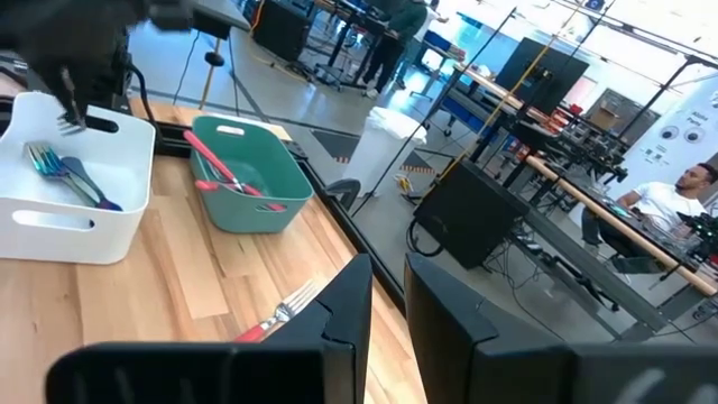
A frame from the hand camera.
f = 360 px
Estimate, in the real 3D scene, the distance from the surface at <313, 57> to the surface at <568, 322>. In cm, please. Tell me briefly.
Best guess: 427 cm.

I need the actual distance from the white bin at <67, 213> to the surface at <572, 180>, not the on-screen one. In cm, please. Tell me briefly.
Roughly 285 cm.

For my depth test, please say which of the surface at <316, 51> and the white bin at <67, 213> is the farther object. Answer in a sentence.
The surface at <316, 51> is deeper.

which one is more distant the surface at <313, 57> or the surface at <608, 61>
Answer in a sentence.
It would be the surface at <313, 57>.

